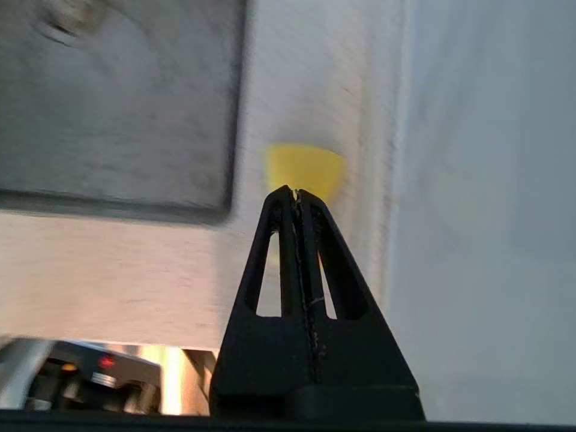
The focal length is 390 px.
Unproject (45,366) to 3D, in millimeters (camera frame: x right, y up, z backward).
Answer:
(-639, -396, -950)

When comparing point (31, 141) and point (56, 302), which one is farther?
point (31, 141)

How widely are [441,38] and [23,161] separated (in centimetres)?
53.0

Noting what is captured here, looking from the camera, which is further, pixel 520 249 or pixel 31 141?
pixel 31 141

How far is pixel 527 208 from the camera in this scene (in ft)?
1.07

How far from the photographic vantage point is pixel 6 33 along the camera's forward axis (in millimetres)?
500

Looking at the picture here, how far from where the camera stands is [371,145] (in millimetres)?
319

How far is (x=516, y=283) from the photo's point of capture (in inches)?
12.61

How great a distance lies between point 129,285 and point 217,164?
258 millimetres

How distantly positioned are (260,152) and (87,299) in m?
0.19

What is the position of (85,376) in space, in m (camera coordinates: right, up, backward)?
(-0.534, -0.422, -0.959)

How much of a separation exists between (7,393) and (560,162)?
118.7 cm

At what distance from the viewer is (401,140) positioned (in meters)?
0.30

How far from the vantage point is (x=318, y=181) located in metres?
0.32

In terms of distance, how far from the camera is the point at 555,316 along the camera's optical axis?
322mm

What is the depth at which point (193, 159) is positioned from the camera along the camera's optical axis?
528mm

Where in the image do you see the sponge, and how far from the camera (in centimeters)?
(306,170), 31.8 centimeters

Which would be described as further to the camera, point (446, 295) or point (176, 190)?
point (176, 190)
